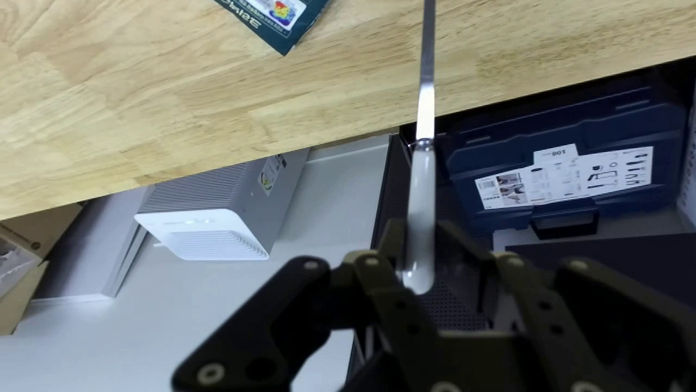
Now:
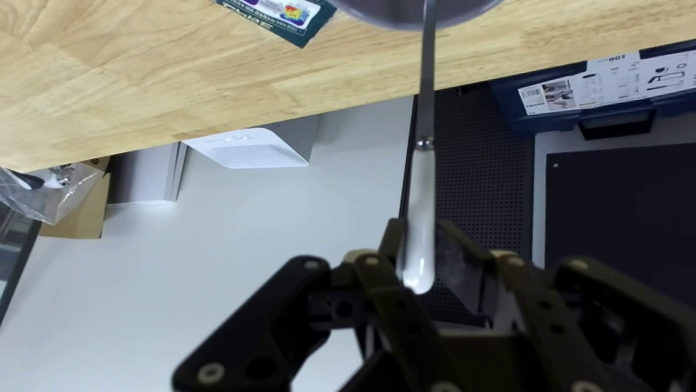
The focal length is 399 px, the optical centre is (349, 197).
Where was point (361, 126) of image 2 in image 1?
[326, 225]
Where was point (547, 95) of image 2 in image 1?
[501, 187]
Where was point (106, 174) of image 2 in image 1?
[44, 262]
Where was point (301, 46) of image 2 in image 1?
[283, 52]
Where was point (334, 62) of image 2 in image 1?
[311, 86]
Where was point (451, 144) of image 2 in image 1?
hidden
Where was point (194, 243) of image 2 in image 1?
[124, 344]
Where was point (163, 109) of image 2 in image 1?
[133, 140]
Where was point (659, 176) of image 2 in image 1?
[611, 267]
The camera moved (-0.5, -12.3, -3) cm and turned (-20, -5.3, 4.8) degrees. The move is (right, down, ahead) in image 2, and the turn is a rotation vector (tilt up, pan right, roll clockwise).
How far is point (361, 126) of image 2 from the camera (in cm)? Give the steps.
Same point in image 1: (326, 225)
Lens distortion: small
Without the rotation = (326, 225) rotated by (20, 5.3, -4.8) degrees = (360, 83)
Shift in y = 83 - 126 = -43 px
Pixels from centre = 83 - 197 = -114 px
Depth = (focal length · move down - pixels from centre · move ahead) / shift = (399 · (-12.3) - (-114) · (-3)) / (-43) = (-4907.7 - 342) / (-43) = -5249.7 / (-43) = 122.1 cm
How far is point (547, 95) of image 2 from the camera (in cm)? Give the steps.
Same point in image 1: (501, 187)
Lens distortion: small
Without the rotation = (501, 187) rotated by (20, 5.3, -4.8) degrees = (552, 20)
Shift in y = 20 - 95 = -75 px
Pixels from centre = 20 - 197 = -177 px
Depth = (focal length · move down - pixels from centre · move ahead) / shift = (399 · (-12.3) - (-177) · (-3)) / (-75) = (-4907.7 - 531) / (-75) = -5438.7 / (-75) = 72.5 cm
